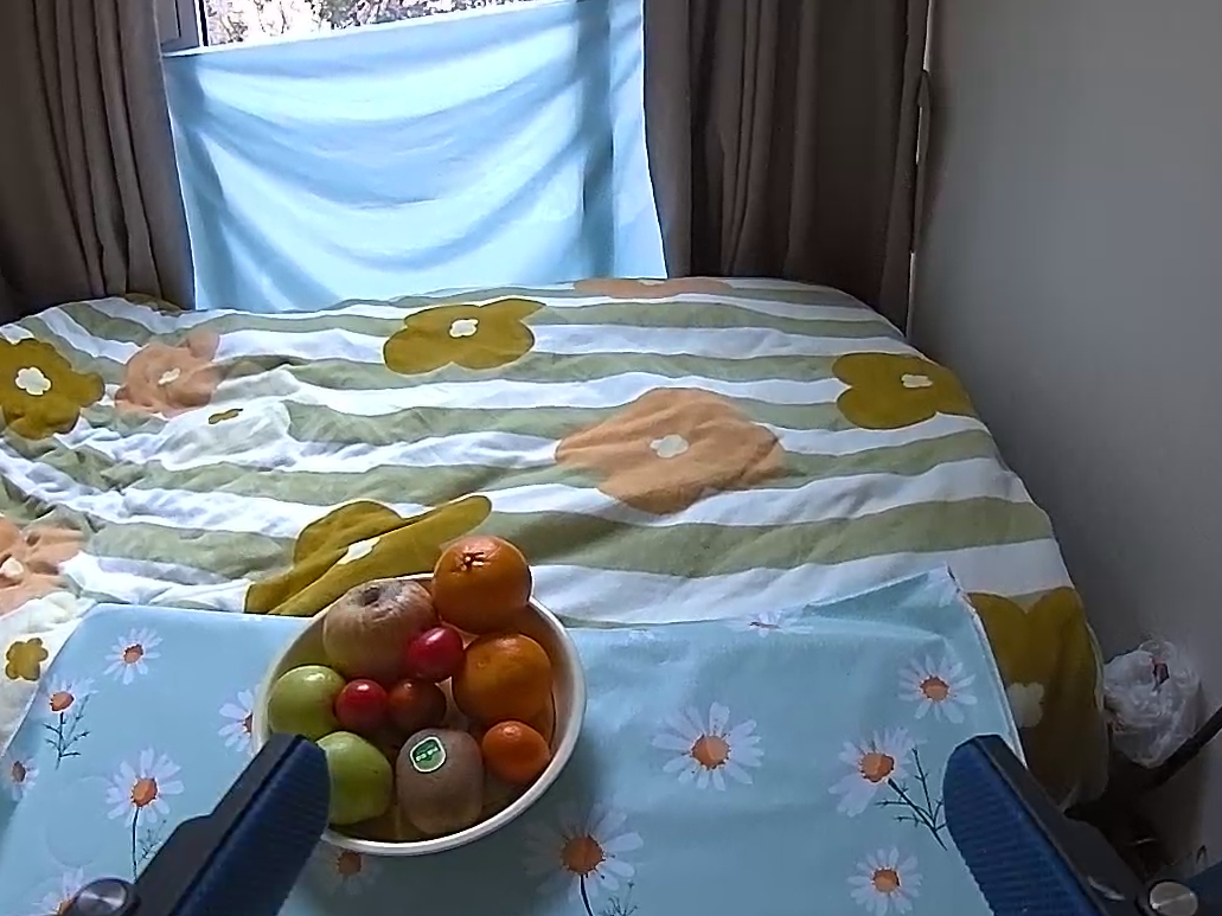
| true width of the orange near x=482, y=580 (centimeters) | 6 |
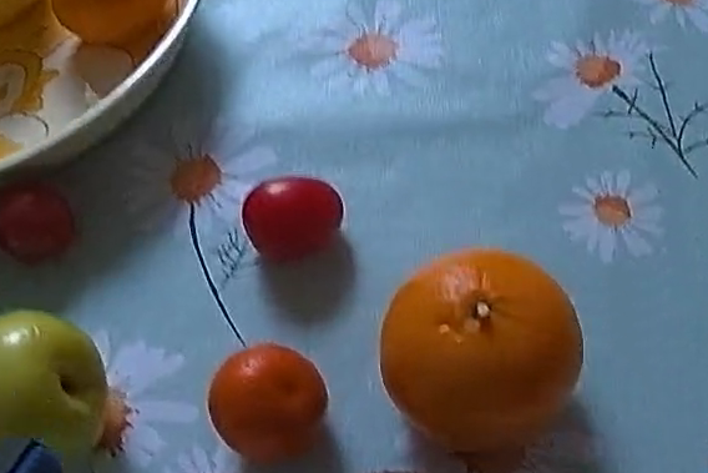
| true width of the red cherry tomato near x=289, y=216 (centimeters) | 4 |
